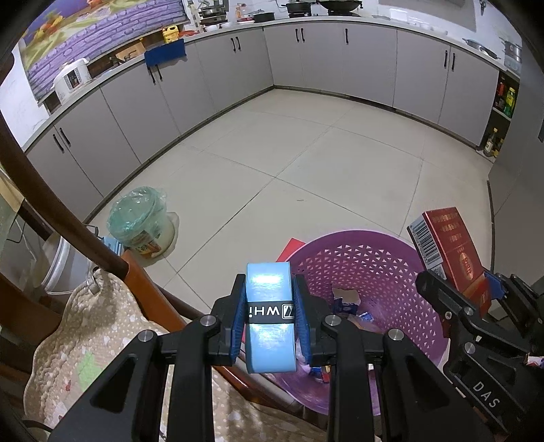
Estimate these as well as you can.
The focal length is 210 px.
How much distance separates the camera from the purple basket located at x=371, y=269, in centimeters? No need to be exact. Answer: About 28 cm
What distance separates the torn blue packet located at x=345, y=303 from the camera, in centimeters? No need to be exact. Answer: About 32 cm
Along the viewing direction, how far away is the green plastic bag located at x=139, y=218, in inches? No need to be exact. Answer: About 24 in
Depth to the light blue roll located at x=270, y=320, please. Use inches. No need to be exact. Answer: About 4 in
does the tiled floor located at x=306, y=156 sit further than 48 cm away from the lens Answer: Yes
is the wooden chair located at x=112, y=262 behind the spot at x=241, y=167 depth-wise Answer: No
